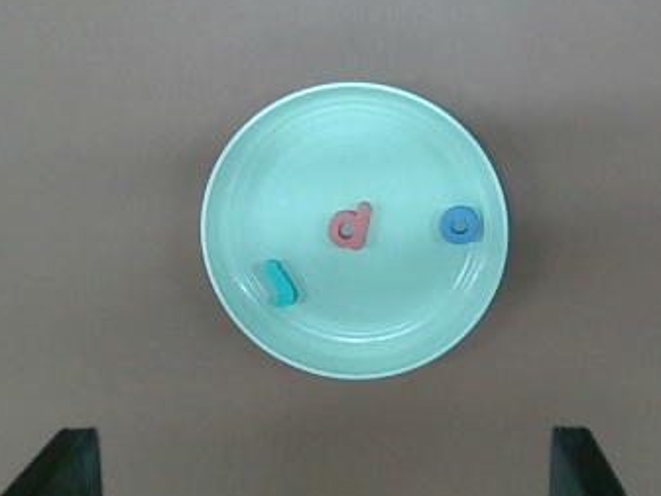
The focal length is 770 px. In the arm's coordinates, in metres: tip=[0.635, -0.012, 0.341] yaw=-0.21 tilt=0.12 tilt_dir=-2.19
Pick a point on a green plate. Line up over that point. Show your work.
Green plate: at (333, 148)
Where the gripper would land: (385, 147)
Gap right in the image ≈ -0.034 m
Gap up in the image ≈ 0.000 m
Image right, in the arm's axes = (cos(yaw), sin(yaw)) = (cos(-0.21), sin(-0.21)) = (0.978, -0.208)
Image up, in the arm's axes = (-sin(yaw), cos(yaw)) = (0.208, 0.978)
Move = gap right · image right + gap up · image up = -0.034 · (0.978, -0.208) + 0.000 · (0.208, 0.978) = (-0.033, 0.007) m
New position = tip + move = (0.635, -0.012) + (-0.033, 0.007) = (0.602, -0.005) m
Length of the move = √((-0.033)² + 0.007²) = 0.034 m
Already lined up (within 0.02 m)? 0.034 ≥ 0.02, so no
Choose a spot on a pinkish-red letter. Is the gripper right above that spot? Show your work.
Pinkish-red letter: at (355, 227)
Where the gripper would land: (385, 147)
Gap right in the image ≈ -0.021 m
Gap up in the image ≈ -0.052 m
Image right, in the arm's axes = (cos(yaw), sin(yaw)) = (cos(-0.21), sin(-0.21)) = (0.978, -0.208)
Image up, in the arm's axes = (-sin(yaw), cos(yaw)) = (0.208, 0.978)
Move = gap right · image right + gap up · image up = -0.021 · (0.978, -0.208) + (-0.052) · (0.208, 0.978) = (-0.031, -0.046) m
New position = tip + move = (0.635, -0.012) + (-0.031, -0.046) = (0.604, -0.058) m
Length of the move = √((-0.031)² + (-0.046)²) = 0.055 m
Lined up (within 0.02 m)? 0.055 ≥ 0.02, so no
